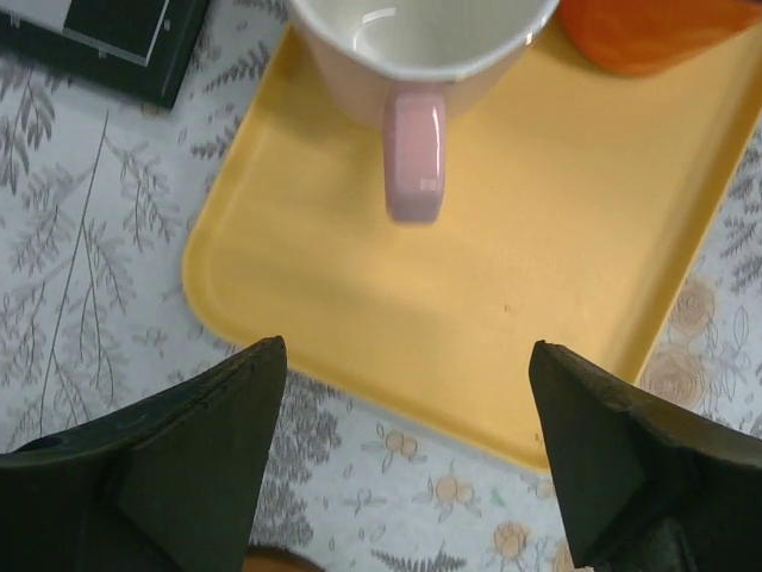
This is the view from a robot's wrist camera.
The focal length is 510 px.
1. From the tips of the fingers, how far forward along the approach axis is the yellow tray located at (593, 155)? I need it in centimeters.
13.3 cm
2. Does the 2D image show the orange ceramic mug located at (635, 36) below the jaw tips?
no
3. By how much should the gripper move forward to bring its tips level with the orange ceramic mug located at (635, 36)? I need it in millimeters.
136 mm
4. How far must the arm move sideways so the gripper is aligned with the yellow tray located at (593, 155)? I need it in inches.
3.5 in right
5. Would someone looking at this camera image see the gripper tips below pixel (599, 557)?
no
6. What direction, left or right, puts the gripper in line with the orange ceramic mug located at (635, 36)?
right
